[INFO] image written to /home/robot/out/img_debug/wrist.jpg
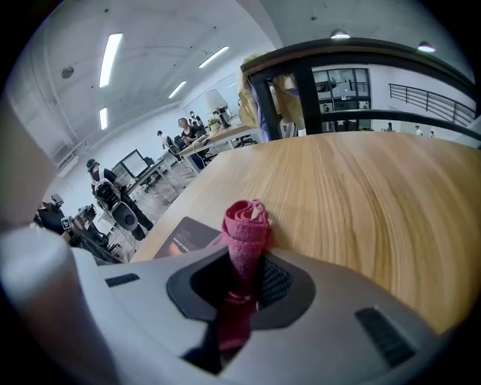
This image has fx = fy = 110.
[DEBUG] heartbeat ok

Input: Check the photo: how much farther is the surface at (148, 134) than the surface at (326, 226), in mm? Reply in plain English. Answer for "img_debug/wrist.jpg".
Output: The difference in camera distance, the surface at (148, 134) minus the surface at (326, 226), is 3454 millimeters.
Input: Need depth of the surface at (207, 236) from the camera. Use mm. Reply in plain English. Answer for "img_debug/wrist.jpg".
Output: The depth of the surface at (207, 236) is 152 millimeters.
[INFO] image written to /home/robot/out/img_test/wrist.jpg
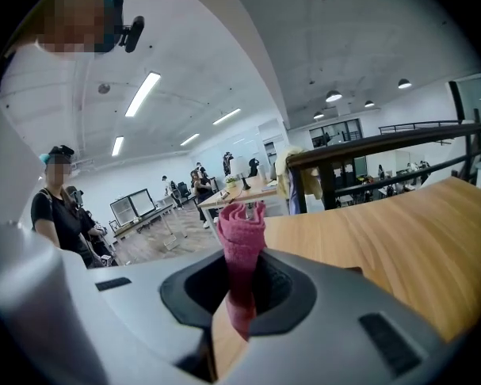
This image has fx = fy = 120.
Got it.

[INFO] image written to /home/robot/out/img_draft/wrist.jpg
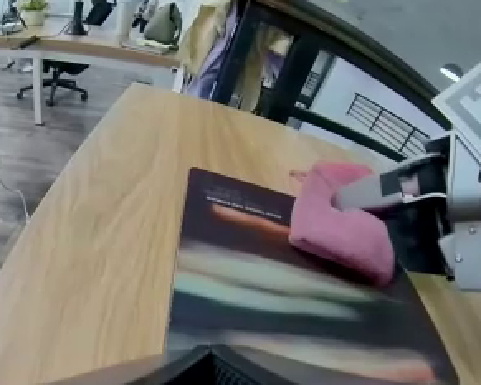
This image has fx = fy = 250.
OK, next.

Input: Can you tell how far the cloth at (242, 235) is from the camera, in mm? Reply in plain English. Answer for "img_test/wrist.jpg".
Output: From the look of it, the cloth at (242, 235) is 78 millimeters from the camera.
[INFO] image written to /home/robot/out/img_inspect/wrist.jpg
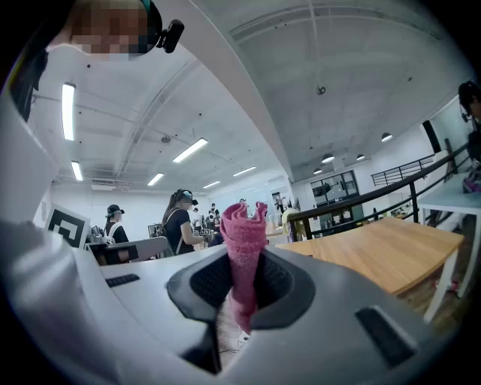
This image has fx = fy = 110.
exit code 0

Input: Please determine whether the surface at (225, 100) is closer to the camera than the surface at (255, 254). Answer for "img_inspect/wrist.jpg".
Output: No
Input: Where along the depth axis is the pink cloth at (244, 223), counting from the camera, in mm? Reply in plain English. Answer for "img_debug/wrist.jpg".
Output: The pink cloth at (244, 223) has a depth from the camera of 83 millimeters.
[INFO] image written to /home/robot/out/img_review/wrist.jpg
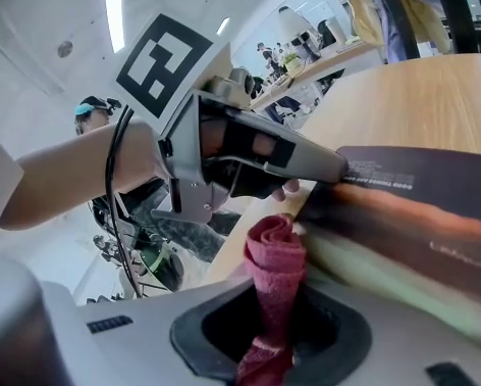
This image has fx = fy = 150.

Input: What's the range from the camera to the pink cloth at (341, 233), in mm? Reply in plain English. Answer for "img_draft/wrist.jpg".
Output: In camera coordinates, the pink cloth at (341, 233) has a depth of 194 millimeters.
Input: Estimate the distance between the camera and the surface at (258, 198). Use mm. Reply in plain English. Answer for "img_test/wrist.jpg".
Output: From the look of it, the surface at (258, 198) is 1029 millimeters from the camera.
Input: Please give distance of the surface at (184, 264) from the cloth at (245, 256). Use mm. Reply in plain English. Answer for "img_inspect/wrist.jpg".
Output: Taking depth into account, the surface at (184, 264) and the cloth at (245, 256) are 44 millimeters apart.
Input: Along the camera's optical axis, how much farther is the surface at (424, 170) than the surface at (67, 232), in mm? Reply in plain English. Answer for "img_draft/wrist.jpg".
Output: The depth of the surface at (424, 170) minus the depth of the surface at (67, 232) comes out to 50 millimeters.
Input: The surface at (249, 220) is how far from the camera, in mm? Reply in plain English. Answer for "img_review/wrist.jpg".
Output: The surface at (249, 220) sits 203 millimeters from the camera.
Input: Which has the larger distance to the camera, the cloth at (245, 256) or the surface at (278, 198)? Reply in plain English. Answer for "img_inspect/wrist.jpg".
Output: Of the cloth at (245, 256) and the surface at (278, 198), the camera is farther from the surface at (278, 198).
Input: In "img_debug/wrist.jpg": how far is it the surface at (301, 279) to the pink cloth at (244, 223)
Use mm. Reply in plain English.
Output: The straight-line distance between the surface at (301, 279) and the pink cloth at (244, 223) is 52 millimeters.
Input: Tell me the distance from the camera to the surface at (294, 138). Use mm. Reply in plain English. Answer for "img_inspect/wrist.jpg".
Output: Measured from the camera, the surface at (294, 138) is 3917 millimeters away.
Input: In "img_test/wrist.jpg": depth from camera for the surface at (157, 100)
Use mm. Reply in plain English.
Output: From the look of it, the surface at (157, 100) is 2460 millimeters from the camera.
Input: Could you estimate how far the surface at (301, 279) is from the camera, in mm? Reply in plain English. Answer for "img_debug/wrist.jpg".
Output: The surface at (301, 279) lies at roughly 50 millimeters from the camera.
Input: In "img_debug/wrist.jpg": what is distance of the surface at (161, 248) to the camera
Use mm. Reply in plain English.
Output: In camera coordinates, the surface at (161, 248) has a depth of 163 millimeters.
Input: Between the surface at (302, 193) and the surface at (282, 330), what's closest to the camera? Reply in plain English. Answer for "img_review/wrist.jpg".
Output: For the surface at (302, 193) versus the surface at (282, 330), closer to the camera is the surface at (282, 330).
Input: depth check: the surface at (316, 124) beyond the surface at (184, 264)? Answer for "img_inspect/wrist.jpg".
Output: Yes
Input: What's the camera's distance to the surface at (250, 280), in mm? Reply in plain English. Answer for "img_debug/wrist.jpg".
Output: The surface at (250, 280) appears at a camera distance of 81 millimeters.
